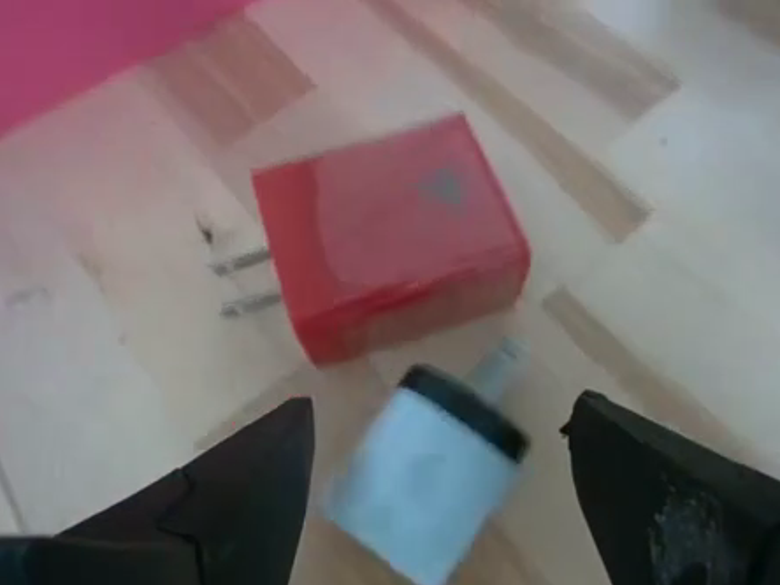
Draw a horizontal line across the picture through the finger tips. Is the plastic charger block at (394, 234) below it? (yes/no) No
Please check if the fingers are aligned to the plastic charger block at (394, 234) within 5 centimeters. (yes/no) Yes
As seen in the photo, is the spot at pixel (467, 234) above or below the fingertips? Above
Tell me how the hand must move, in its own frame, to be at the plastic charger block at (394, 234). Left 1.0 centimeters; up 3.0 centimeters; forward 3.0 centimeters
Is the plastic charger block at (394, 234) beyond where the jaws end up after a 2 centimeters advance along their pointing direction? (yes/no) Yes
